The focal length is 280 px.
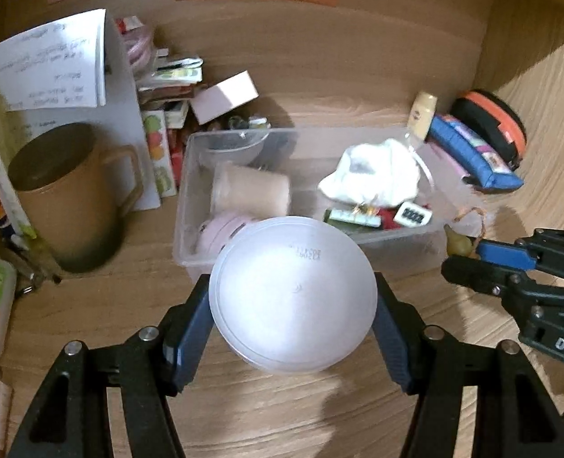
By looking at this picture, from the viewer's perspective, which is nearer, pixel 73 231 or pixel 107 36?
pixel 107 36

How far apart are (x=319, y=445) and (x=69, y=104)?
0.293 m

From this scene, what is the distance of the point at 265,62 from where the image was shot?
315 mm

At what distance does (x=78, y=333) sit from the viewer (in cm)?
17.6

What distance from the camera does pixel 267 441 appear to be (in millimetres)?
144

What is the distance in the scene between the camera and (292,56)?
0.317 meters

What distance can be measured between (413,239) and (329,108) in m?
0.274

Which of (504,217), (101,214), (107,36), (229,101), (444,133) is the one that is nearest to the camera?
(107,36)

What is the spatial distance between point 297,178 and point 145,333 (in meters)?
0.276

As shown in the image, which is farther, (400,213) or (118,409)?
(400,213)

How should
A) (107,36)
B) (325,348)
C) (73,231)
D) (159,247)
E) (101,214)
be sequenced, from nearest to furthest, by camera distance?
(325,348)
(107,36)
(73,231)
(101,214)
(159,247)

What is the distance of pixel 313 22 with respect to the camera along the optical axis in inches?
11.27

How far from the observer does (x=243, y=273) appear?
0.332 ft

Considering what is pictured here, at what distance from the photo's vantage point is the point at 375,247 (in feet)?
0.611

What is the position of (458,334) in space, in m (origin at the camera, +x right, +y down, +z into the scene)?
(0.156, 0.098, 0.200)

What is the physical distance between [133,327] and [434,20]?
55.5 centimetres

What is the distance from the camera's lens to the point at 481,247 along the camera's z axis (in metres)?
0.145

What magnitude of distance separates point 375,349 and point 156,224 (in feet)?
0.782

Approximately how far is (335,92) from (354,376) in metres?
0.364

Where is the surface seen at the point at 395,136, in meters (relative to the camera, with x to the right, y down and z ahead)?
(0.138, -0.110, 0.304)

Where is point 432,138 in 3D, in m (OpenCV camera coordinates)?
(0.263, -0.155, 0.417)

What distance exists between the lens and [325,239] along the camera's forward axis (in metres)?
0.111

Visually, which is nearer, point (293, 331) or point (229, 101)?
point (293, 331)
